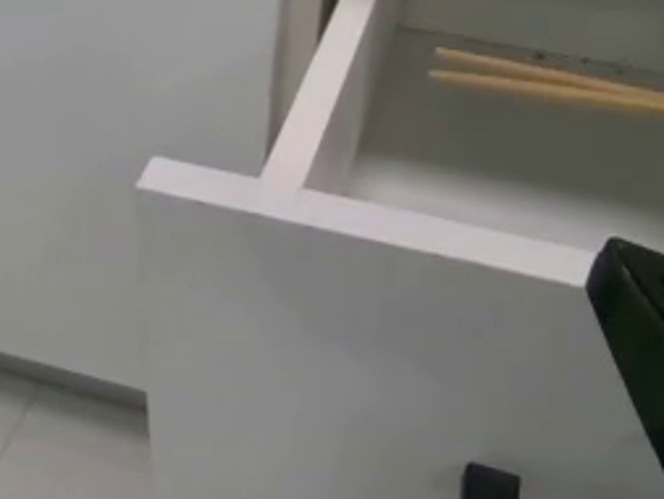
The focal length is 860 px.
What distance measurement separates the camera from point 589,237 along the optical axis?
56.2 cm

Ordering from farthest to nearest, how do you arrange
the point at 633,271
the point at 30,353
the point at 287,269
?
the point at 30,353
the point at 287,269
the point at 633,271

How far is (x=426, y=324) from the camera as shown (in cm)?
29.7

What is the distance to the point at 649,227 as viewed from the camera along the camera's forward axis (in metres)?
0.57

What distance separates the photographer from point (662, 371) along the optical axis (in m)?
0.12

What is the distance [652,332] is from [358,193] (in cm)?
44.5

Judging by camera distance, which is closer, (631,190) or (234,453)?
(234,453)

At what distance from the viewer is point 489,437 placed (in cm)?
32.9

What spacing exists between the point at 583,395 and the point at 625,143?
0.36 m

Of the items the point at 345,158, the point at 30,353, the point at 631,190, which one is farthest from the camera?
the point at 30,353

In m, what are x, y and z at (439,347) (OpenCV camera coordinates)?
(0.036, 0.035, 0.304)

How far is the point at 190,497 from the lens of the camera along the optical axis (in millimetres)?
404

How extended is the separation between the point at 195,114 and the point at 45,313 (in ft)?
0.82

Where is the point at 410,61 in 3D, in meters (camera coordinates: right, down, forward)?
(0.055, -0.139, 0.674)

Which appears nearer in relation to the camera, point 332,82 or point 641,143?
point 332,82

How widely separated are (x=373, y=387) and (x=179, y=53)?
26.8cm

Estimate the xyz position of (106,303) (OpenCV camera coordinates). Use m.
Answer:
(-0.178, 0.042, 0.655)

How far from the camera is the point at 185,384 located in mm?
347

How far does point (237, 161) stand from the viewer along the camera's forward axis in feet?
1.80

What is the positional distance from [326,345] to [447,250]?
6.2 centimetres

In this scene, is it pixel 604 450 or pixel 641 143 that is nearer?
pixel 604 450

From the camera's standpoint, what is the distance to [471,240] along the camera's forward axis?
0.28 m

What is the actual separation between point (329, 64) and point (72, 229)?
27.8 centimetres
